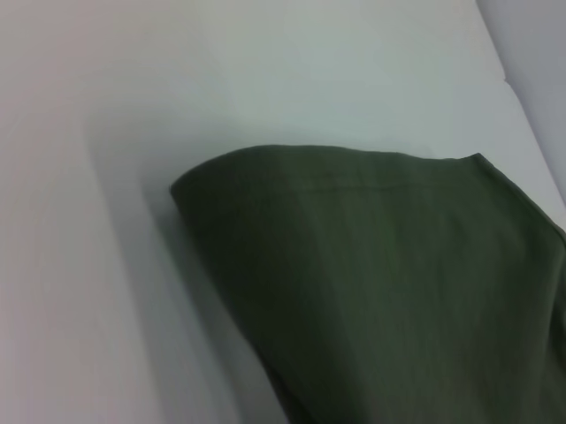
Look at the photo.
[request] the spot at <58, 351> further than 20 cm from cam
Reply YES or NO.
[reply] NO
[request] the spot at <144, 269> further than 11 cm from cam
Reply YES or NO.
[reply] YES
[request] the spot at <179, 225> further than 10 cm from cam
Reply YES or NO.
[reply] YES
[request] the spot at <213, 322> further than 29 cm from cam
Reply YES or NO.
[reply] NO
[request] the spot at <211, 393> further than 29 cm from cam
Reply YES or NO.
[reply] NO
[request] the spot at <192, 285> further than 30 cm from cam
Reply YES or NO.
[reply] NO
